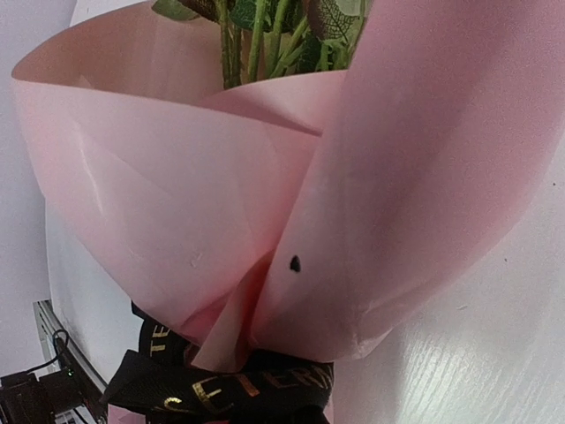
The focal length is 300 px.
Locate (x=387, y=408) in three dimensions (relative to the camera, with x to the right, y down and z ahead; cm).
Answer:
(5.6, 9.9, 12.4)

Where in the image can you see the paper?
(177, 194)

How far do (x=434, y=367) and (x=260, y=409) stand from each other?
0.304 ft

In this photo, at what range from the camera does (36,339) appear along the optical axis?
0.431 m

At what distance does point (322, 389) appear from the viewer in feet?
0.230

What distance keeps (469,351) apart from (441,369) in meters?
0.015

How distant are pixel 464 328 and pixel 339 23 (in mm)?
130

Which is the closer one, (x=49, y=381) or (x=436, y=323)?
(x=436, y=323)

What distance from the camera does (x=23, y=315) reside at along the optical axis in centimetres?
40.7

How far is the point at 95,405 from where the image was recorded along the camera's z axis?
324 mm

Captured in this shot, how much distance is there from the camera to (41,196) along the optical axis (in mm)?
418

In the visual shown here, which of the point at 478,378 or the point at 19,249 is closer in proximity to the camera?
the point at 478,378

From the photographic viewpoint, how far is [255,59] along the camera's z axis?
0.117 m

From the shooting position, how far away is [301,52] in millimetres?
104

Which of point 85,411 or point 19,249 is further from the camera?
point 19,249

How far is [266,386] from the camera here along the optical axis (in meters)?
0.069

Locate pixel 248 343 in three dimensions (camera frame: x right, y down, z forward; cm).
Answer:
(-0.8, 3.9, 8.6)

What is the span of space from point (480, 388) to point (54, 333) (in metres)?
0.583
